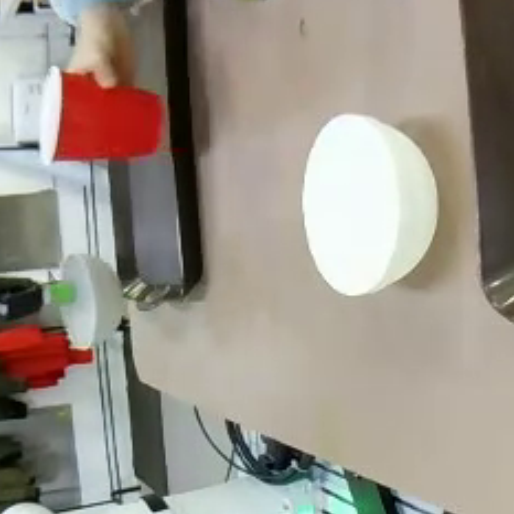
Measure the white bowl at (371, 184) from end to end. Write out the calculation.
Real span ≈ 10.4 cm
Edge pixels: (370, 118), (370, 292)
Span in the image = 292 - 118 = 174 px
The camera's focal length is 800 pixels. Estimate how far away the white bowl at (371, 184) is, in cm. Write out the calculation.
Depth = focal length * real span / span in the image = 800 * 10.4 / 174 = 47.8 cm
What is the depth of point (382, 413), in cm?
57.8
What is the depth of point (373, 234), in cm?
46.8
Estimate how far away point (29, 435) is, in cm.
452.6
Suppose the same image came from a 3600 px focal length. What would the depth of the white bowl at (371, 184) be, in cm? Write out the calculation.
Depth = focal length * real span / span in the image = 3600 * 10.4 / 174 = 215.2 cm
